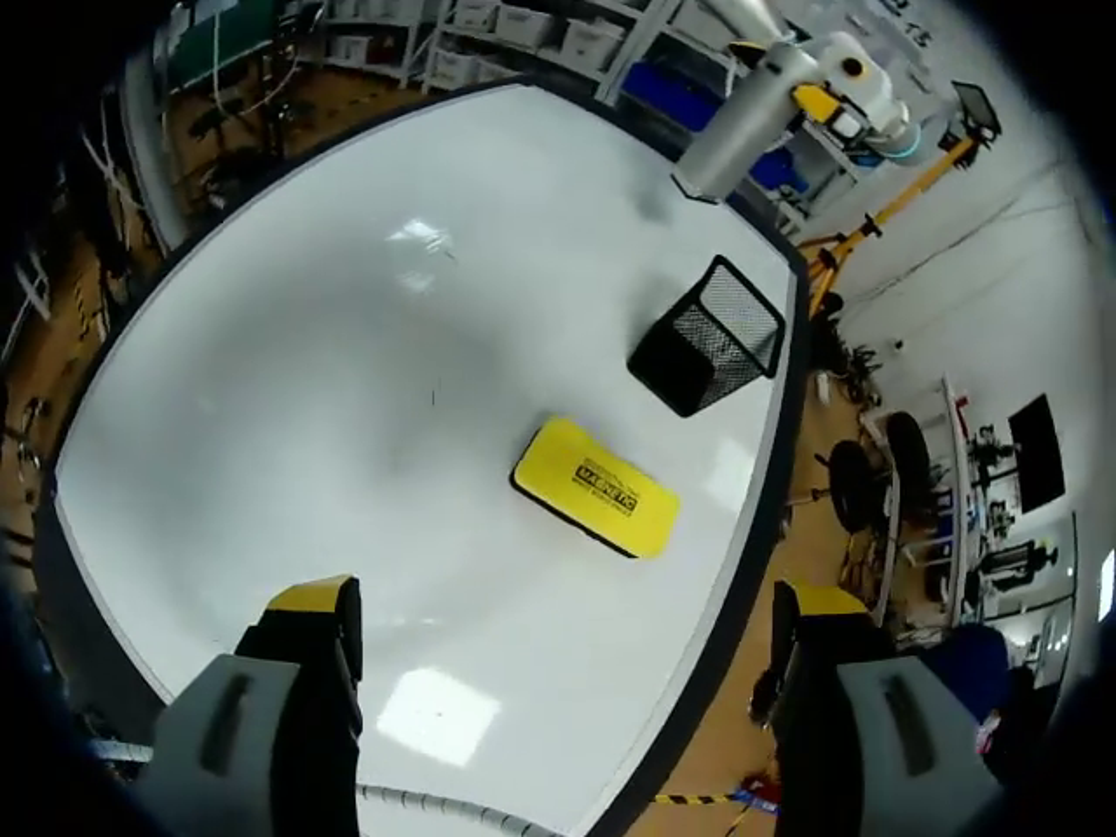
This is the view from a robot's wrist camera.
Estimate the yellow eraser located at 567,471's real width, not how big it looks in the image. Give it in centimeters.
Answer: about 5 centimeters
